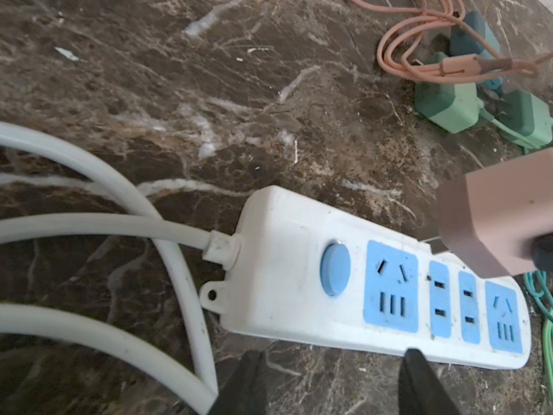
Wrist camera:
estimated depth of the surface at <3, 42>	0.138 m
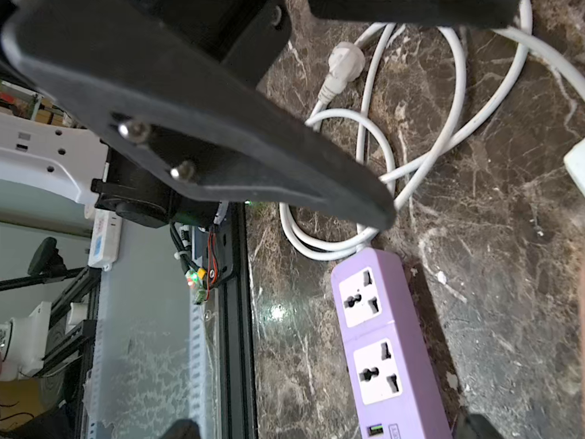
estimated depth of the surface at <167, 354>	0.554 m
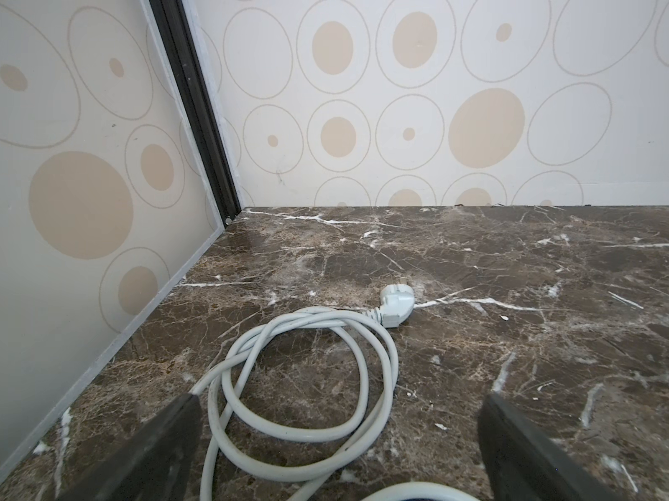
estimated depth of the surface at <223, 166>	0.497 m
